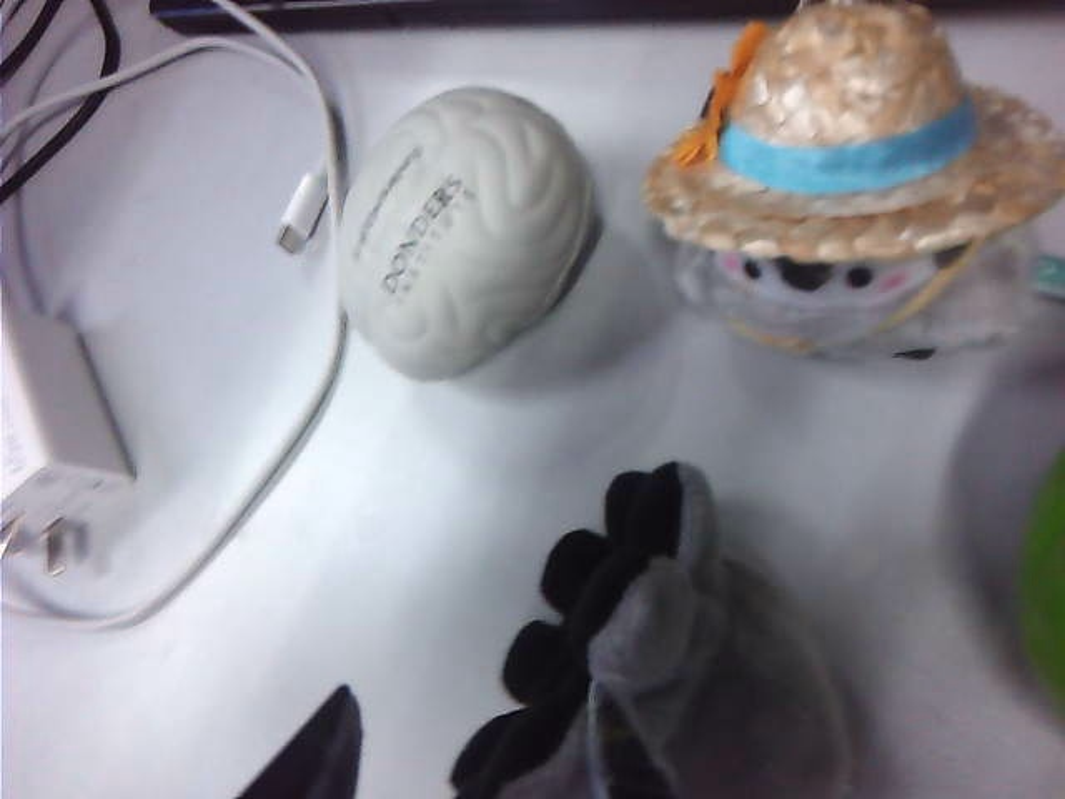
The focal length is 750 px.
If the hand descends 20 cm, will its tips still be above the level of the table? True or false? False
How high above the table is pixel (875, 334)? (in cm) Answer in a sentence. It's 3.1 cm up.
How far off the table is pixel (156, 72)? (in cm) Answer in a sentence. It's 0.0 cm up.
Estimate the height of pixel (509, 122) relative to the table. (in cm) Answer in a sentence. It's 4.5 cm up.
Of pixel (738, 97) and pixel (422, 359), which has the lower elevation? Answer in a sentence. Pixel (422, 359) is lower.
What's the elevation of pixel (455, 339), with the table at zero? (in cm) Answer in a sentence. Its height is 3.1 cm.
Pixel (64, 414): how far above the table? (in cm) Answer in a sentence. It's 2.0 cm up.
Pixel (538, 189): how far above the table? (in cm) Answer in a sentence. Its height is 4.1 cm.
